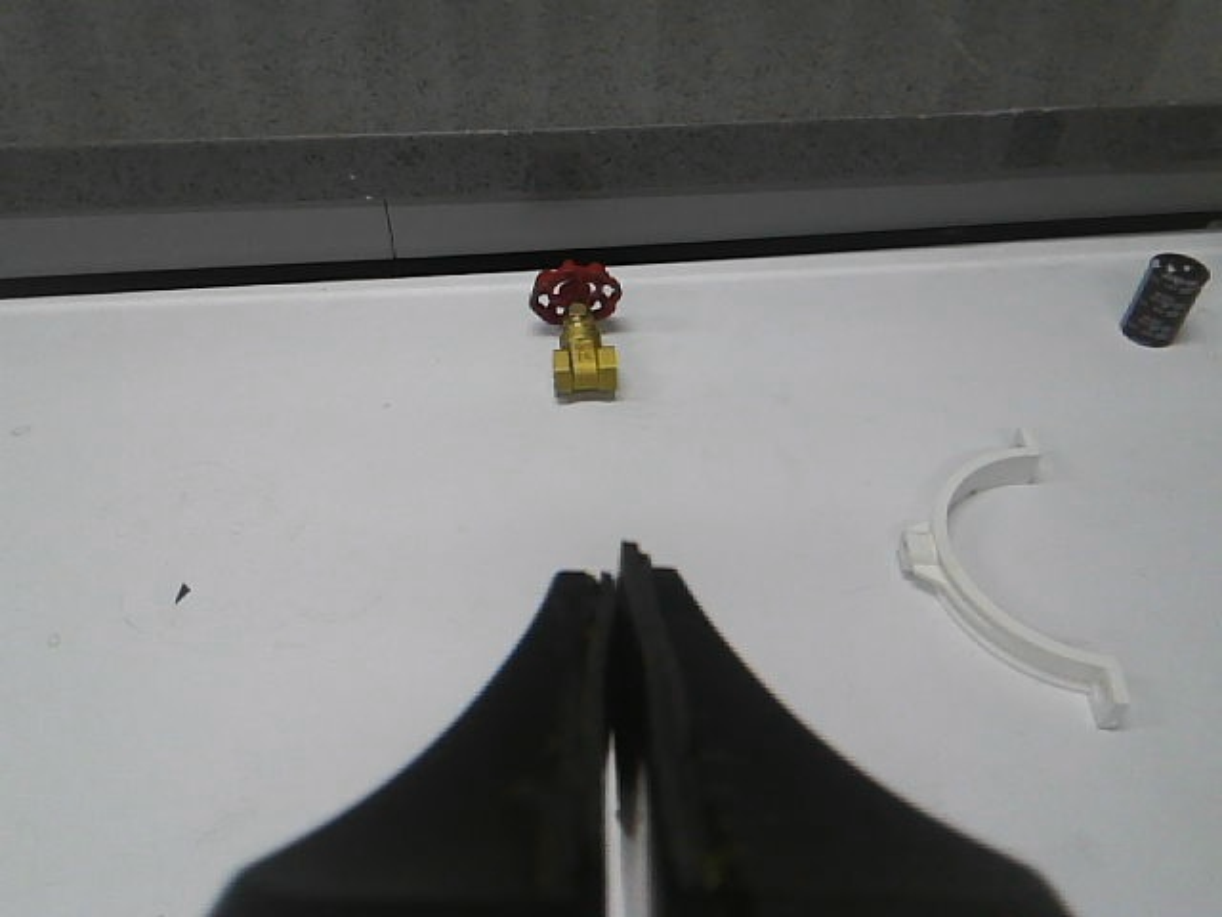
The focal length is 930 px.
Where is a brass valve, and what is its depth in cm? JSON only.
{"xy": [575, 295], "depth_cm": 52.8}
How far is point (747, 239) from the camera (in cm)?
60.6
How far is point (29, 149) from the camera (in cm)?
49.9
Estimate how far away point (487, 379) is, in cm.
51.7
